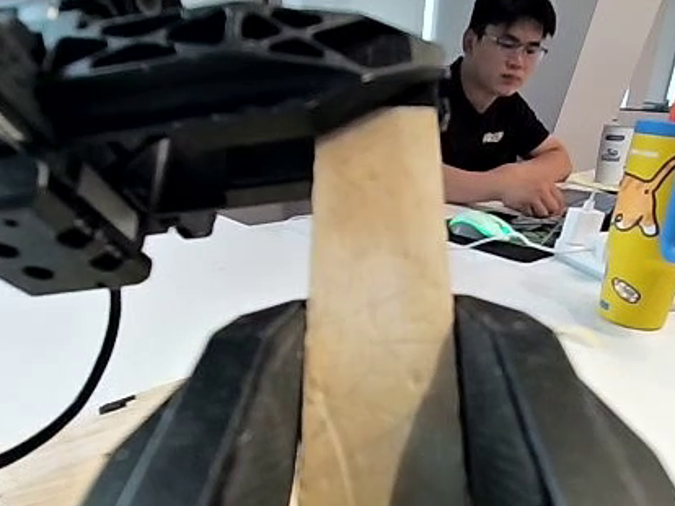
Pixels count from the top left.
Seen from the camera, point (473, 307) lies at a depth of 8.4 cm.
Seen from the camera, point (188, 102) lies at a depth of 10.4 cm.
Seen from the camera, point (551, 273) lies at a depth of 66.4 cm.
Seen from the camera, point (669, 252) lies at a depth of 44.6 cm.
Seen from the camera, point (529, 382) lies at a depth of 6.3 cm.
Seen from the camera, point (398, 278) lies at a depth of 9.1 cm.
